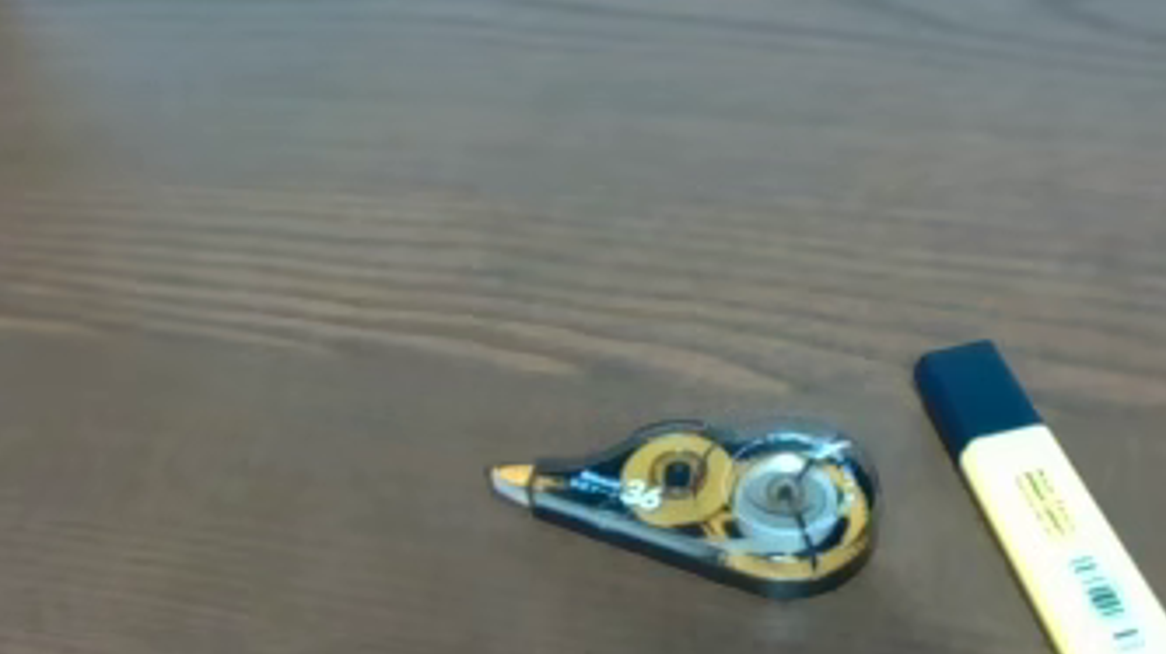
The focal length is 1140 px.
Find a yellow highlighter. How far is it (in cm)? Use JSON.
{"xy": [1122, 648], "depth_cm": 24.2}
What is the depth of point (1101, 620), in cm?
24.7
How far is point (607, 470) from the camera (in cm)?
28.9
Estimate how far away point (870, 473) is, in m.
0.29
